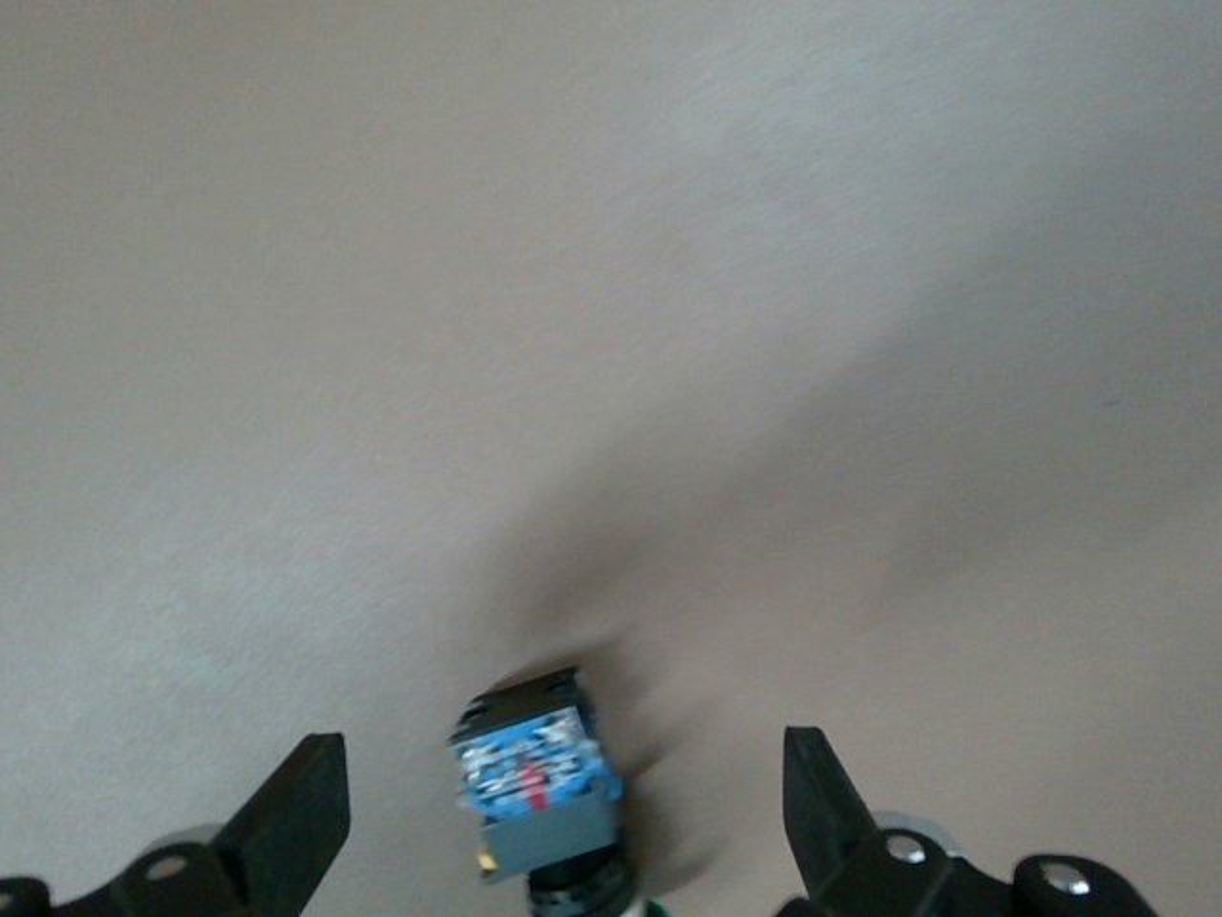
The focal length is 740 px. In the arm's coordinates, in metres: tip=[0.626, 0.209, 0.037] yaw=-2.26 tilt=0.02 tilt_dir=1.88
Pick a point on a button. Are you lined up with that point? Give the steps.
Button: at (541, 774)
Spot straight below the gripper: (579, 692)
Offset right in the picture ≈ -0.009 m
Offset up in the picture ≈ -0.018 m
Picture right, in the arm's axes = (cos(yaw), sin(yaw)) = (cos(-2.26), sin(-2.26)) = (-0.636, -0.772)
Picture up, in the arm's axes = (-sin(yaw), cos(yaw)) = (0.772, -0.636)
Move = offset right × picture right + offset up × picture up = -0.009 × (-0.636, -0.772) + (-0.018) × (0.772, -0.636) = (-0.008, 0.018) m
Goal = tip + move = (0.626, 0.209) + (-0.008, 0.018) = (0.618, 0.227) m
Length of the move = √((-0.008)² + 0.018²) = 0.01970 m
Lined up (within 0.02 m)? 0.01970 < 0.02, so yes
